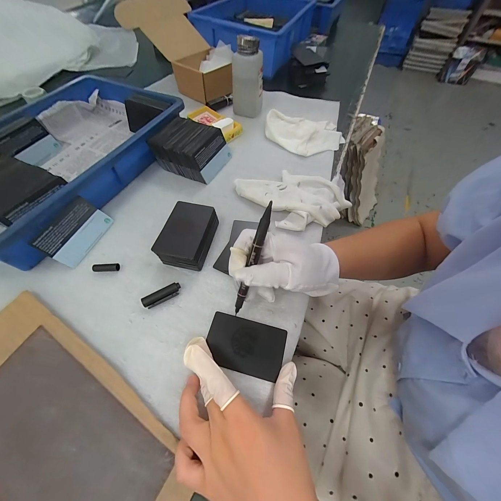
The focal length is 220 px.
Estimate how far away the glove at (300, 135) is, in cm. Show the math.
Opposite edges: (265, 124), (344, 142)
Physical span ≈ 16.0 cm
Span in pixels = √((344 - 265)² + (142 - 124)²) = 81 px
Depth = focal length · physical span / span in pixels = 220 · 16.0 / 81 = 43.5 cm
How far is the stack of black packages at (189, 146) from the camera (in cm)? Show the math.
Opposite edges: (151, 137), (226, 164)
Physical span ≈ 13.8 cm
Span in pixels = √((226 - 151)² + (164 - 137)²) = 80 px
Depth = focal length · physical span / span in pixels = 220 · 13.8 / 80 = 38.0 cm
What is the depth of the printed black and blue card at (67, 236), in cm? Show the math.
Opposite edges: (95, 206), (52, 258)
Physical span ≈ 8.9 cm
Span in pixels = √((95 - 52)² + (258 - 206)²) = 67 px
Depth = focal length · physical span / span in pixels = 220 · 8.9 / 67 = 29.2 cm
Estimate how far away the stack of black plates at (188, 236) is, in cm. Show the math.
Opposite edges: (198, 204), (175, 266)
Physical span ≈ 9.0 cm
Span in pixels = √((198 - 175)² + (266 - 204)²) = 66 px
Depth = focal length · physical span / span in pixels = 220 · 9.0 / 66 = 30.0 cm
